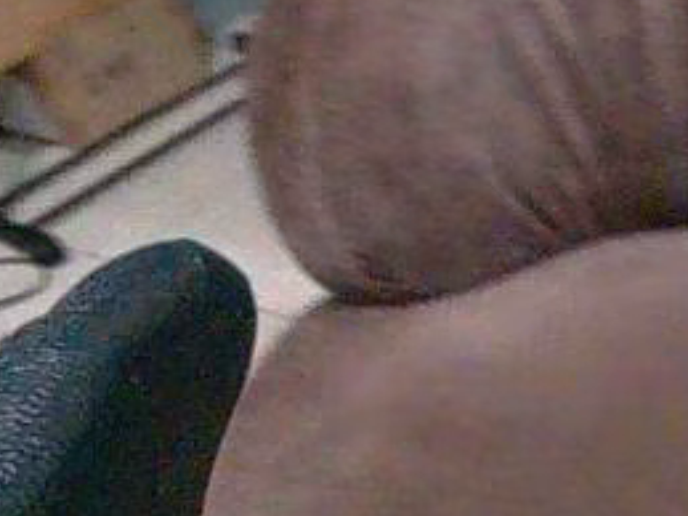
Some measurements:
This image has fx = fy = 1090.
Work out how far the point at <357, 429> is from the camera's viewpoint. 67.7 centimetres
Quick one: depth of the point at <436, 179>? 75.6 centimetres
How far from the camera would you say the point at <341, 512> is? 62.3 centimetres
